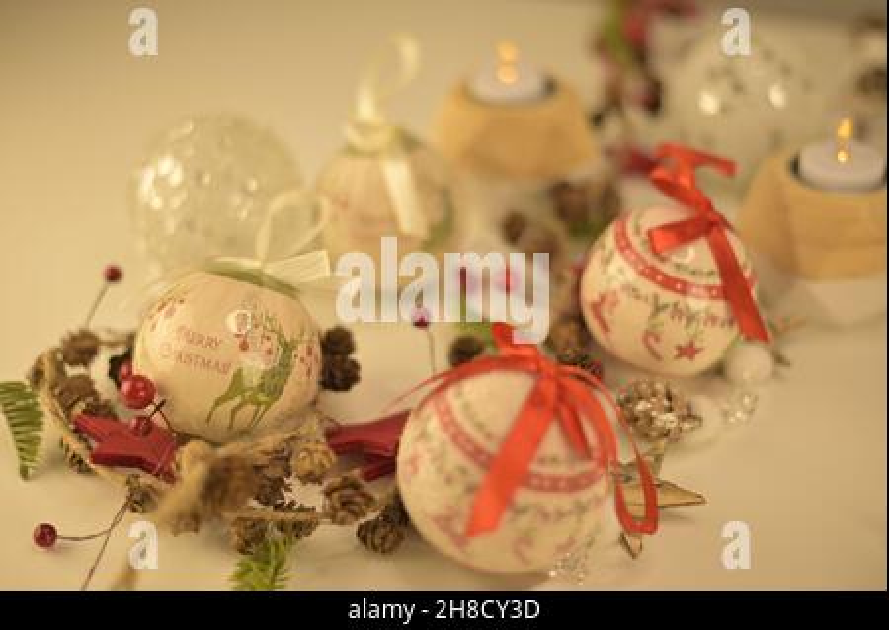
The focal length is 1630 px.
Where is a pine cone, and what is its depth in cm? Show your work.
Pixel: (656, 409)
Edges: (621, 393), (696, 427)
Size in the image = √((696 − 621)² + (427 − 393)²) = 82 px
Actual size ≈ 3.3 cm
Depth = focal length × actual size / size in the image = 1630 × 3.3 / 82 = 65.6 cm
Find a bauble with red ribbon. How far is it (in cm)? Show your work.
Pixel: (512, 461)
Edges: (398, 478), (641, 461)
Size in the image = √((641 − 398)² + (478 − 461)²) = 244 px
Actual size ≈ 8.6 cm
Depth = focal length × actual size / size in the image = 1630 × 8.6 / 244 = 57.5 cm
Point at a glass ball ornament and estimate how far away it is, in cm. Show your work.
Pixel: (214, 192)
Edges: (133, 216), (299, 170)
Size in the image = √((299 − 133)² + (216 − 170)²) = 172 px
Actual size ≈ 7.3 cm
Depth = focal length × actual size / size in the image = 1630 × 7.3 / 172 = 69.2 cm
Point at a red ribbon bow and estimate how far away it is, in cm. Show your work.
Pixel: (534, 425)
Edges: (473, 360), (654, 530)
Size in the image = √((654 − 473)² + (530 − 360)²) = 248 px
Actual size ≈ 8.7 cm
Depth = focal length × actual size / size in the image = 1630 × 8.7 / 248 = 57.2 cm
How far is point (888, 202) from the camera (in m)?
0.720
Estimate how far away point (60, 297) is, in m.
0.723
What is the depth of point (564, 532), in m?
0.576
